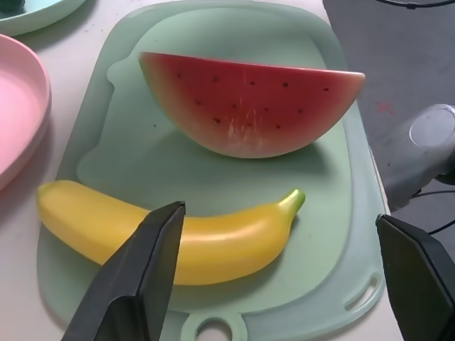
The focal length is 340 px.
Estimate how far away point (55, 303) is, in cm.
18.6
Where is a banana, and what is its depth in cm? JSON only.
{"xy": [224, 247], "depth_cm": 17.2}
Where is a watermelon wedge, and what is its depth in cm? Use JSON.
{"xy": [244, 110], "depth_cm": 20.9}
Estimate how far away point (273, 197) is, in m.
0.223
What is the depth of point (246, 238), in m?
0.177
